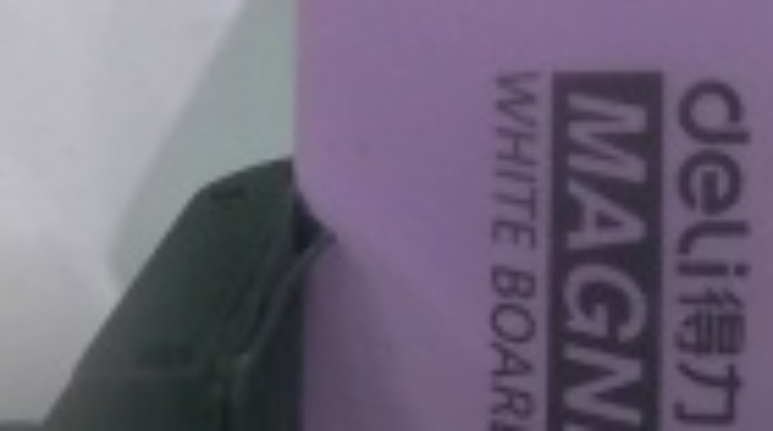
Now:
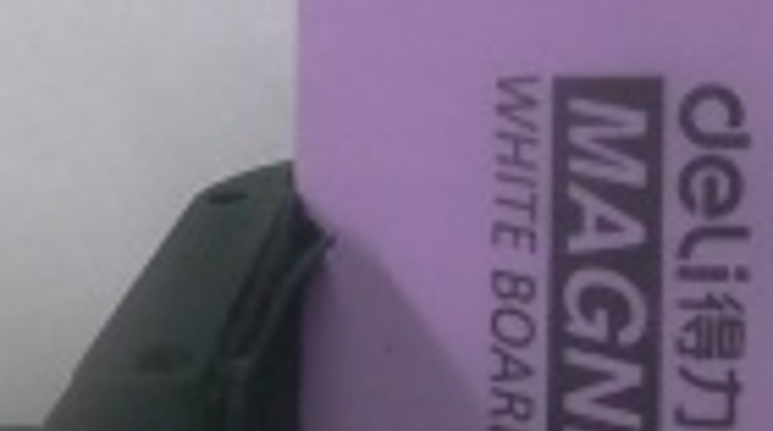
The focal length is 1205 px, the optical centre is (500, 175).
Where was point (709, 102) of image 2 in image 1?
moved
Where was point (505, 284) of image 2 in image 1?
moved
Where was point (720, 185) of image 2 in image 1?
moved
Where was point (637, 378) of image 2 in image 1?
moved
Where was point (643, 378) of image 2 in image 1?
moved
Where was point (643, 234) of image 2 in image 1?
moved
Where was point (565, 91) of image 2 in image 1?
moved
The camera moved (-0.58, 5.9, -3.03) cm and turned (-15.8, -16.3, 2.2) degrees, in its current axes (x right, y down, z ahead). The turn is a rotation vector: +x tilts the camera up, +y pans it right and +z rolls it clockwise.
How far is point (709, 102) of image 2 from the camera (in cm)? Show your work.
In image 1: it moved, so can't triangulate
Estimated depth ≈ 7.8 cm
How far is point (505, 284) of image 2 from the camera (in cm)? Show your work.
In image 1: it moved, so can't triangulate
Estimated depth ≈ 7.9 cm
